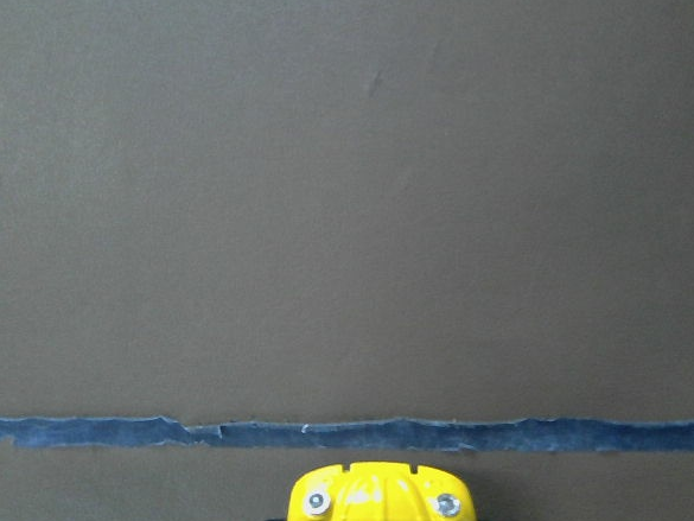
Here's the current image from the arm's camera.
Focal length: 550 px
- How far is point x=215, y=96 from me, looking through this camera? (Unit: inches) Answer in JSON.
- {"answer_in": 6.9}
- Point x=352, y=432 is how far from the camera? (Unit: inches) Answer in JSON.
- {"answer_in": 6.6}
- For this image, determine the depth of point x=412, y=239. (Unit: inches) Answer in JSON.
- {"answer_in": 6.6}
